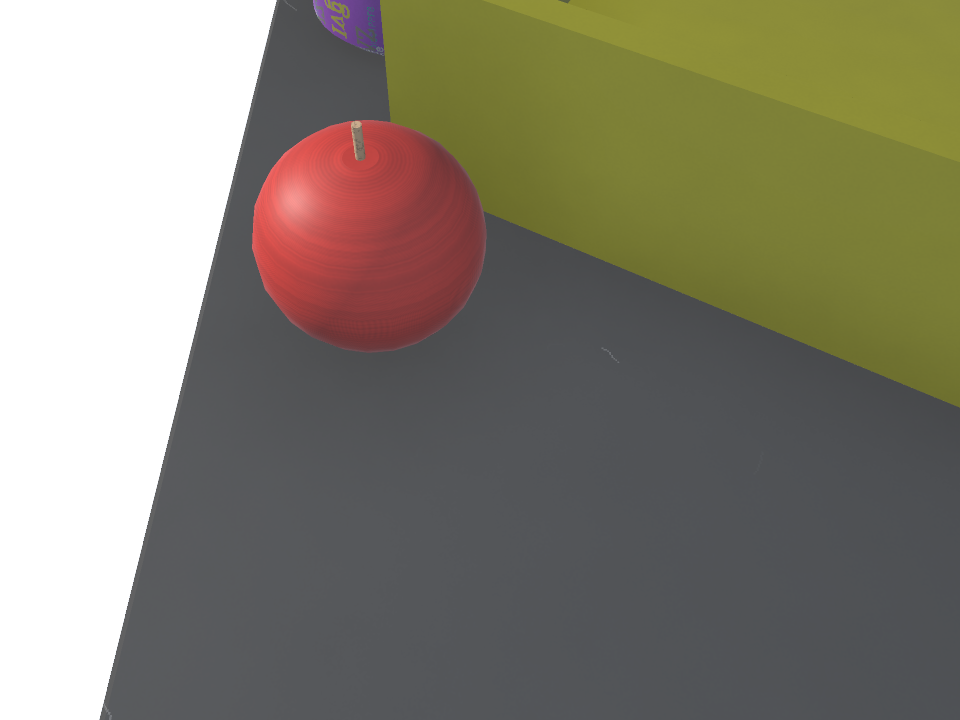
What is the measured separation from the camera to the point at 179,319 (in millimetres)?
1188

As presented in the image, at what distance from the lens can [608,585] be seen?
0.21m

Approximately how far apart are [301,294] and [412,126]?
82 mm

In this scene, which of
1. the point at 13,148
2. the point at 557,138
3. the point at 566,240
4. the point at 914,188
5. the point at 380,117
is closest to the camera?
the point at 914,188

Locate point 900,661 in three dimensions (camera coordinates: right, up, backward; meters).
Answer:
(0.098, -0.070, -0.201)

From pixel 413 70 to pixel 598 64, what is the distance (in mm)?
60

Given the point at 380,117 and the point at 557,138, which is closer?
the point at 557,138

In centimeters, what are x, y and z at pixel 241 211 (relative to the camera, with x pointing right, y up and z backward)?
(-7.7, 4.8, -27.9)

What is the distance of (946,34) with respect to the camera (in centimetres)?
33.3

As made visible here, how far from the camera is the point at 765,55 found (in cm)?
32.4

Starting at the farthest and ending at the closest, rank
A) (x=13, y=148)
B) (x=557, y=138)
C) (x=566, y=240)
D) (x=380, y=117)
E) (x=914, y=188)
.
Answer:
(x=13, y=148)
(x=380, y=117)
(x=566, y=240)
(x=557, y=138)
(x=914, y=188)

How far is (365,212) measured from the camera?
20.5 cm

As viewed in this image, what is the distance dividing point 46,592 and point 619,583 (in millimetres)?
944

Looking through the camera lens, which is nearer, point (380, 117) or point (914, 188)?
point (914, 188)

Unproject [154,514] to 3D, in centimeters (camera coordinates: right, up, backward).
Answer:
(-8.3, -3.9, -21.9)

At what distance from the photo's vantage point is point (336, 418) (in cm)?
23.6

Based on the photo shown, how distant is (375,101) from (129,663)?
203mm

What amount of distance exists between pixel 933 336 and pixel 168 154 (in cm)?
133.9

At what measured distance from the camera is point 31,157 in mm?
1363

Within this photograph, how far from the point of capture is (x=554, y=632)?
0.20 metres

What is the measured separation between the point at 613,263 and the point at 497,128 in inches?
2.17

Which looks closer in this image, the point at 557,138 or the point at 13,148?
the point at 557,138

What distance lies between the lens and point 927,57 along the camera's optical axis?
0.33 m
